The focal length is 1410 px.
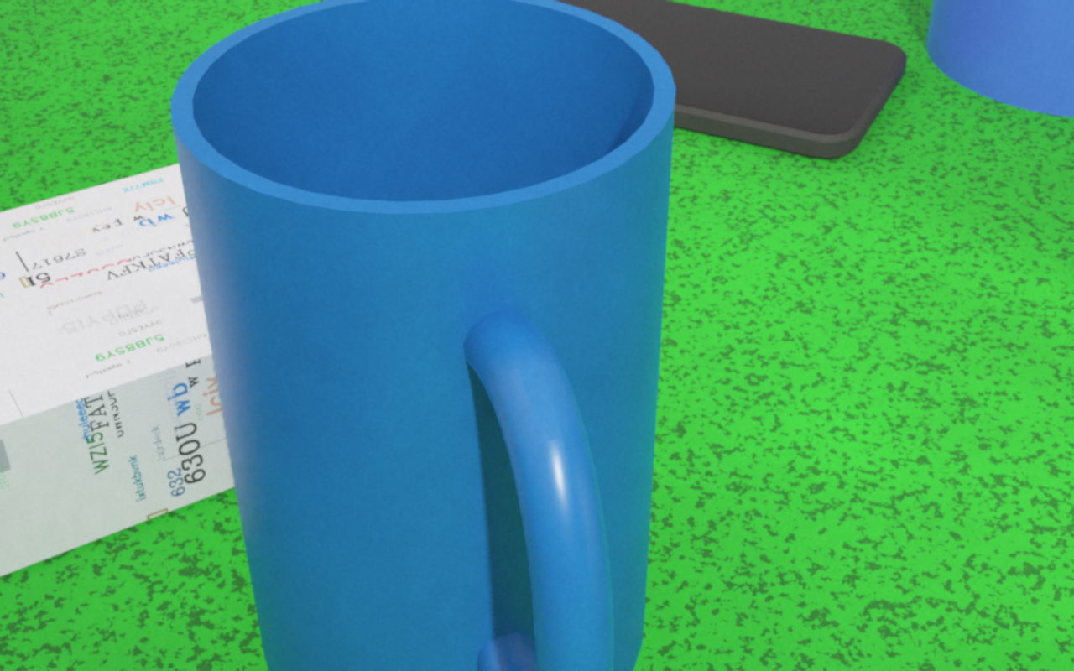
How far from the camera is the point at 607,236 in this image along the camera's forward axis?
0.621ft

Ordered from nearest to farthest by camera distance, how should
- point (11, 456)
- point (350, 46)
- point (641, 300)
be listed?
1. point (641, 300)
2. point (350, 46)
3. point (11, 456)

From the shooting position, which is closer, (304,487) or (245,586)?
(304,487)

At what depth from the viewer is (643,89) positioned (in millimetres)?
213

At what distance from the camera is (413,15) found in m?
0.233

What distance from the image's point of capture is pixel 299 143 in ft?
0.773

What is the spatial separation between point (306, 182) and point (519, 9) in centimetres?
4.7

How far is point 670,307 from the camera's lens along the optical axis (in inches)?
13.83

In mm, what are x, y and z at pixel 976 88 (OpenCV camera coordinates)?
(139, -78, 446)

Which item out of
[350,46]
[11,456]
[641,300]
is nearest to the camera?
[641,300]

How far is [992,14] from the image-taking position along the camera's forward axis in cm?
43.1

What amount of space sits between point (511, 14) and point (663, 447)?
0.373ft

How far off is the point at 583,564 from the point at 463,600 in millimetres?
51

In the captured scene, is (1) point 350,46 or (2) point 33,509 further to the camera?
(2) point 33,509

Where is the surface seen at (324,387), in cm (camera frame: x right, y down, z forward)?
(-2.9, 0.7, 19.4)

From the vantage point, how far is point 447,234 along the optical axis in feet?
0.581

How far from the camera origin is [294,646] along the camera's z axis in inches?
9.27

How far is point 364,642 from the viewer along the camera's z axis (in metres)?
0.224

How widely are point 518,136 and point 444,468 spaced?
2.73 inches

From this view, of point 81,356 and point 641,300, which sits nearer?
point 641,300

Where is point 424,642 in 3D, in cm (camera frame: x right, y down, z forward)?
(-1.8, 4.8, 22.1)

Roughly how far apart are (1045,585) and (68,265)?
0.210 meters
